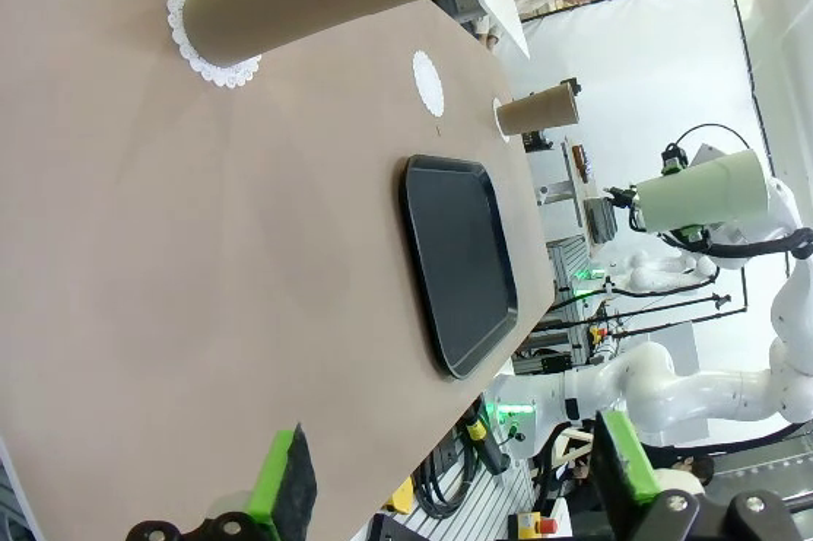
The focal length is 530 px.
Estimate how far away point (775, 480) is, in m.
2.65
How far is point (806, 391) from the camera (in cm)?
84.0
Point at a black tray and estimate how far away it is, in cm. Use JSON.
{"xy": [448, 199], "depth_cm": 69.6}
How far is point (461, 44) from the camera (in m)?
0.95
